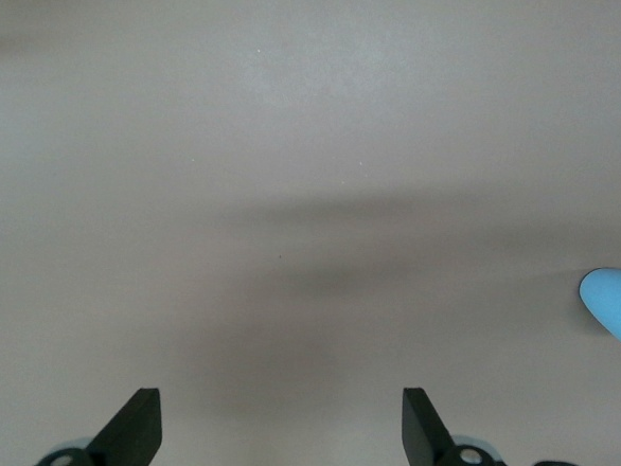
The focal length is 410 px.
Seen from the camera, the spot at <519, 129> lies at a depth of 47.0 centimeters.
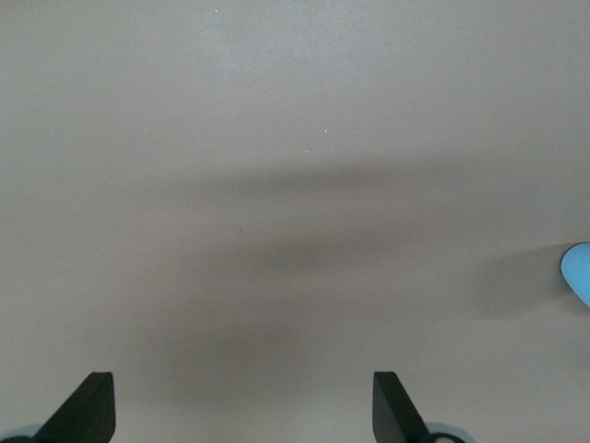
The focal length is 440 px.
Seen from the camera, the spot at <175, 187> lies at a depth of 51.0 centimeters.
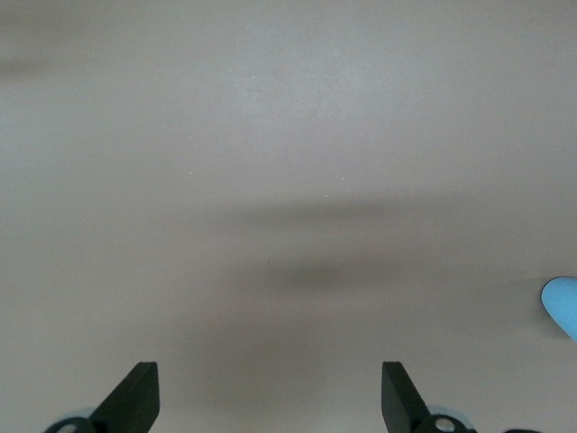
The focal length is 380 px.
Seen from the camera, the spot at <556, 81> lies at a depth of 45.6 centimeters.
